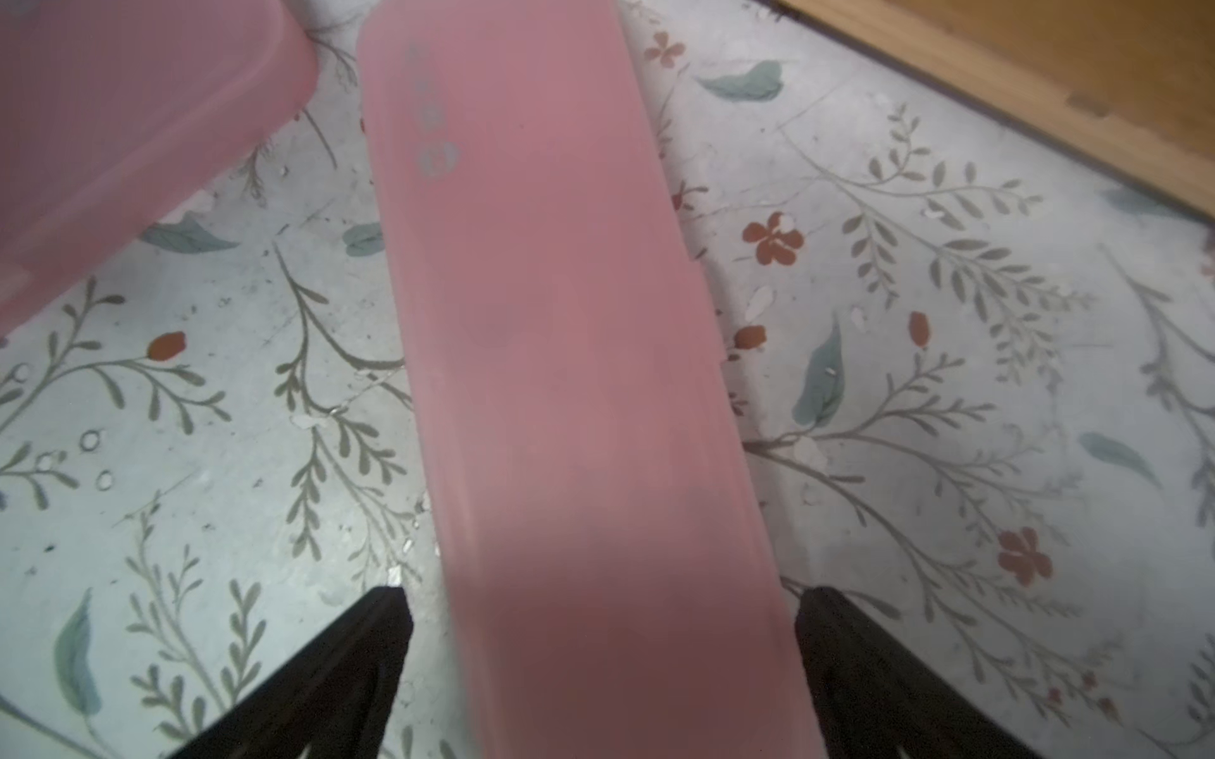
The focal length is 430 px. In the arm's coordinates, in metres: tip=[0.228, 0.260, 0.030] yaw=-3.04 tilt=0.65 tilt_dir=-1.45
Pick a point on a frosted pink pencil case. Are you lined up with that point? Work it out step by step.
Frosted pink pencil case: at (626, 644)
Spot straight below the gripper: (605, 595)
Offset right in the picture ~ 0.006 m
Offset up in the picture ~ -0.012 m
Picture right, in the arm's axes = (cos(yaw), sin(yaw)) = (cos(-3.04), sin(-3.04)) = (-0.995, -0.101)
Picture up, in the arm's axes = (-sin(yaw), cos(yaw)) = (0.101, -0.995)
Move = offset right * picture right + offset up * picture up = 0.006 * (-0.995, -0.101) + (-0.012) * (0.101, -0.995) = (-0.007, 0.011) m
Target = tip + move = (0.228, 0.260) + (-0.007, 0.011) = (0.221, 0.271) m
Length of the move = sqrt((-0.007)**2 + 0.011**2) = 0.013 m
Lined up (within 0.02 m)? 0.013 < 0.02, so yes
